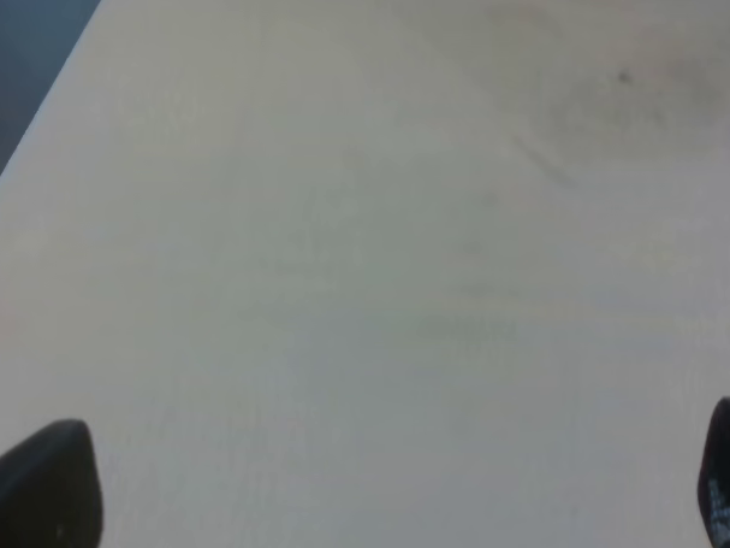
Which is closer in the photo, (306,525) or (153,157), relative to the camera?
(306,525)

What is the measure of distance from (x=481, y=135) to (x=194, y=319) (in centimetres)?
21.5

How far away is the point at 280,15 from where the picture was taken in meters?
0.514

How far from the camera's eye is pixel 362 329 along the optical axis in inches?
15.21

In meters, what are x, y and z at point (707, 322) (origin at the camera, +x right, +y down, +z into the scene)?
(0.188, 0.026, 0.401)

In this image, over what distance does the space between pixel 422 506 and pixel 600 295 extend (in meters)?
0.157

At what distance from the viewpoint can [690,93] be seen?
0.496 m

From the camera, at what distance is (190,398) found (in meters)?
0.362

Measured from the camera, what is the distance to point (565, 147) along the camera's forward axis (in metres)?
0.464

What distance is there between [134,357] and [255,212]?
0.108 m

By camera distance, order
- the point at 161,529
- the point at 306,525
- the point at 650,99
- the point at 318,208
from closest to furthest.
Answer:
the point at 161,529
the point at 306,525
the point at 318,208
the point at 650,99

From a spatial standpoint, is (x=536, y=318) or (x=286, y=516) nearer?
(x=286, y=516)

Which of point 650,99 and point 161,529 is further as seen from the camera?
point 650,99

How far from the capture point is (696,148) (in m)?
0.469

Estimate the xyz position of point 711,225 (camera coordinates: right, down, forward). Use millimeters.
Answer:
(206, -29, 437)

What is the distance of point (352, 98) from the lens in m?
0.477

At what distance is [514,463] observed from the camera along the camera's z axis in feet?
1.154

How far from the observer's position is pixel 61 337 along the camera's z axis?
376mm

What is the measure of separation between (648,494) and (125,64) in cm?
45.2

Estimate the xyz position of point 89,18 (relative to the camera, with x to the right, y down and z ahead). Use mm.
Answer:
(-199, -184, 536)

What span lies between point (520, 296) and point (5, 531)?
34.2 cm

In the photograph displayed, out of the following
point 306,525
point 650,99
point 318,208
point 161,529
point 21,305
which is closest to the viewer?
point 161,529

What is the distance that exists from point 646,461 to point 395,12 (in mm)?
463
